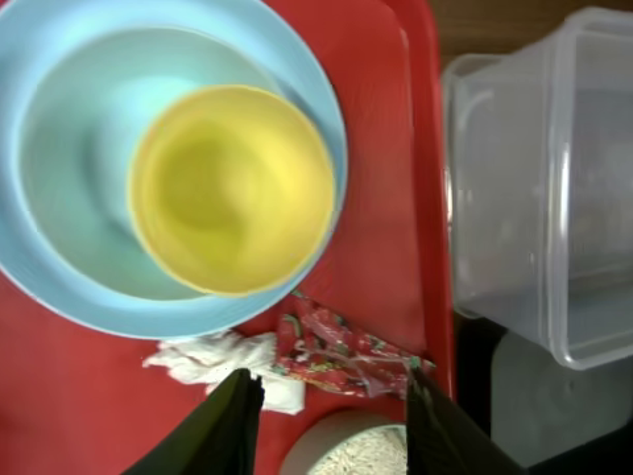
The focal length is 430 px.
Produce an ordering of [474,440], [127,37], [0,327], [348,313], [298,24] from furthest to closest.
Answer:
1. [348,313]
2. [298,24]
3. [0,327]
4. [127,37]
5. [474,440]

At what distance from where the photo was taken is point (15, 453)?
225 mm

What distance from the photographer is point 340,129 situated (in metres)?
0.243

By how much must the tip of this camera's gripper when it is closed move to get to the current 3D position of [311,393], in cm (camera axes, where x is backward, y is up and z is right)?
(-18.3, -6.8, -0.6)

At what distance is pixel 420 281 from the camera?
0.302m

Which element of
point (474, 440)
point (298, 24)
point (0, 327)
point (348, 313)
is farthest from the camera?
point (348, 313)

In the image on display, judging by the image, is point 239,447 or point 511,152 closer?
point 239,447

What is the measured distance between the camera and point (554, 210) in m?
0.207

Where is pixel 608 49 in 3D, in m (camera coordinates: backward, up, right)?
(-0.230, 0.105, 0.163)

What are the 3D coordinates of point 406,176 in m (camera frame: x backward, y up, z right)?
(-0.288, 0.042, 0.061)

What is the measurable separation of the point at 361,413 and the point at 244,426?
0.725 feet

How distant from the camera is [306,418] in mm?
281

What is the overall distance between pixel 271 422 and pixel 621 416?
36.5 centimetres

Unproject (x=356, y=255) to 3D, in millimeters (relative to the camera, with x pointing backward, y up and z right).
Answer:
(-282, -12, 27)

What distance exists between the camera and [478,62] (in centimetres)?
27.9

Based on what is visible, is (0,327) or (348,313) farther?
(348,313)

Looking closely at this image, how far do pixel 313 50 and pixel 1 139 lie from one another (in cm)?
16.5

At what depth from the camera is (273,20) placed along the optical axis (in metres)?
0.224

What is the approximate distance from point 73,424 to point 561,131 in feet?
0.963

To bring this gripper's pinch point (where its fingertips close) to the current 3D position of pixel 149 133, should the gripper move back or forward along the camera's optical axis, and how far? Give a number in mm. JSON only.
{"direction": "forward", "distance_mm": 50}

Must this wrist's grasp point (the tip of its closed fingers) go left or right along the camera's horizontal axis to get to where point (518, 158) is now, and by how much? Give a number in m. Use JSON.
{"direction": "right", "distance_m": 0.109}

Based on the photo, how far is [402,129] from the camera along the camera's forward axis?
28.3 cm

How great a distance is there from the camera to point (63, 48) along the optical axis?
0.201 m

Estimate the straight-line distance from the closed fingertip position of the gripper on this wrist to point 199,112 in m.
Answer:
0.110

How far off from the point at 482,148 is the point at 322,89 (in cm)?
10.7

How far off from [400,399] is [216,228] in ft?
0.567

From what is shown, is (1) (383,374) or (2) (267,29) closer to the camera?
(2) (267,29)
